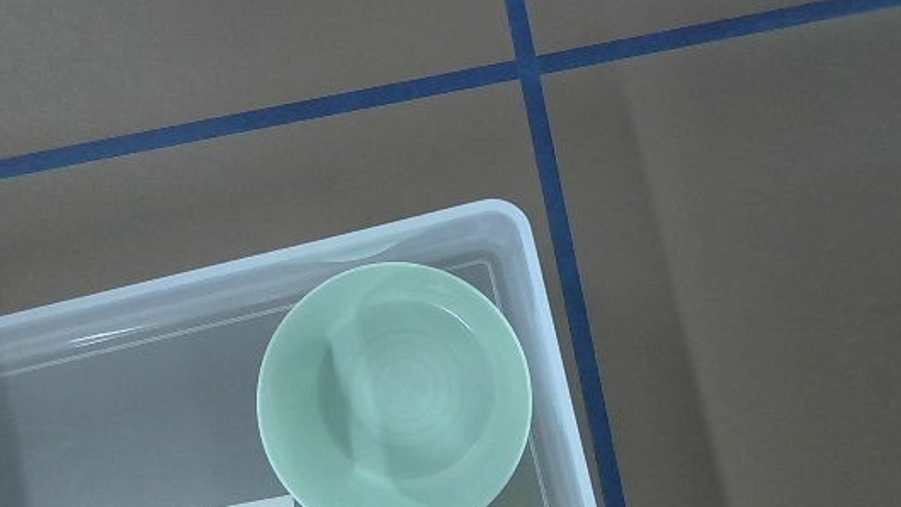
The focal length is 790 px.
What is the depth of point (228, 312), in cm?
38.9
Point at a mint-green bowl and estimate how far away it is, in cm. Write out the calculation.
Position in the image: (393, 398)
Endpoints: (257, 402), (529, 402)
Apparent span = 529 - 257 = 272 px
Actual span: about 12.0 cm
Distance = focal length * actual span / apparent span = 790 * 12.0 / 272 = 34.9 cm
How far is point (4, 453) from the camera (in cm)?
38.5
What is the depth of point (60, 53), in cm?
39.9
